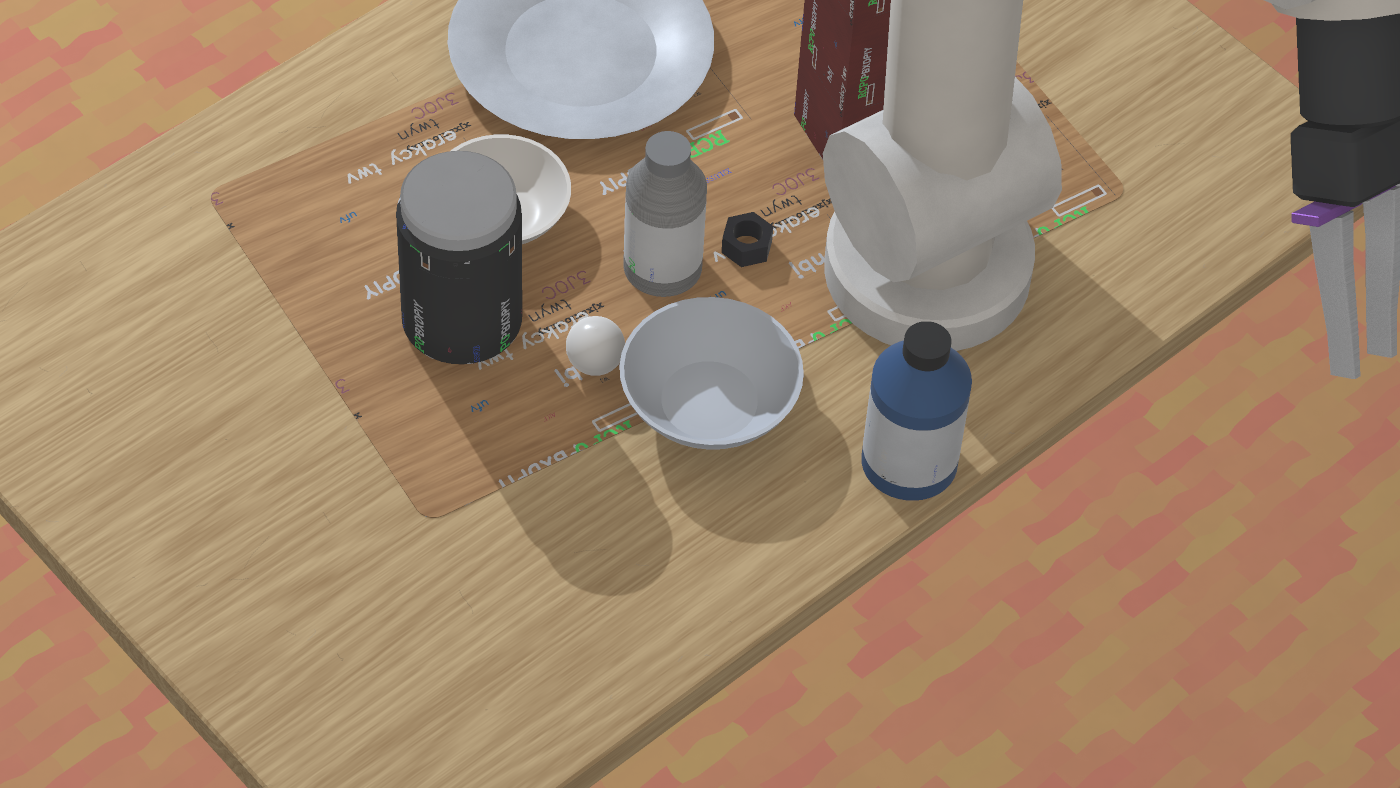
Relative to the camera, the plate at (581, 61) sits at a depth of 8 ft.
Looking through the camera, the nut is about 8 ft away.
